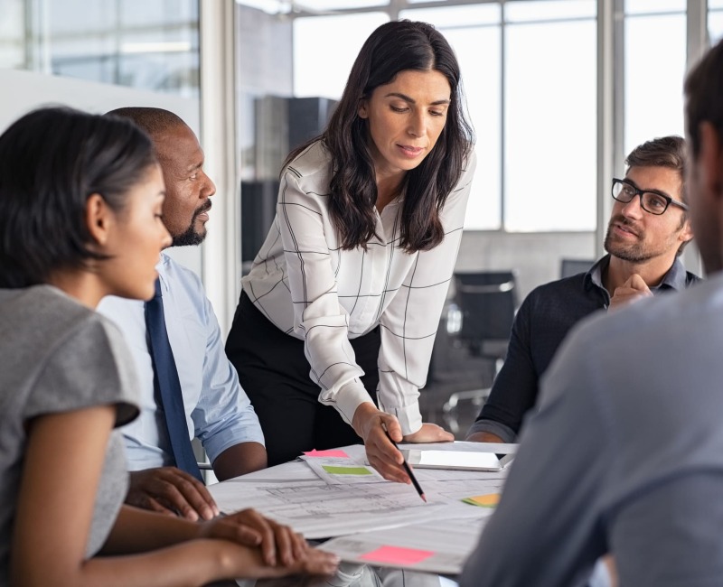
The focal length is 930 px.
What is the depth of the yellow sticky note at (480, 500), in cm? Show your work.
Edge pixels: (461, 501), (499, 496)
Physical span: about 6.1 cm
Apparent span = sqrt((499 - 461)^2 + (501 - 496)^2) = 38 px
Depth = focal length * physical span / apparent span = 930 * 6.1 / 38 = 149.3 cm
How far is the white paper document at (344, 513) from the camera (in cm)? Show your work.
Edge pixels: (219, 505), (449, 505)
Physical span: about 36.2 cm
Apparent span = 449 - 219 = 230 px
Depth = focal length * physical span / apparent span = 930 * 36.2 / 230 = 146.4 cm
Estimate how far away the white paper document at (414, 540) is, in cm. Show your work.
Edge pixels: (320, 546), (485, 523)
Physical span: about 22.0 cm
Apparent span = sqrt((485 - 320)^2 + (546 - 523)^2) = 167 px
Depth = focal length * physical span / apparent span = 930 * 22.0 / 167 = 122.5 cm
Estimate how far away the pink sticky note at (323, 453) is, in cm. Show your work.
Edge pixels: (303, 452), (346, 453)
Physical span: about 8.7 cm
Apparent span = sqrt((346 - 303)^2 + (453 - 452)^2) = 43 px
Depth = focal length * physical span / apparent span = 930 * 8.7 / 43 = 188.2 cm
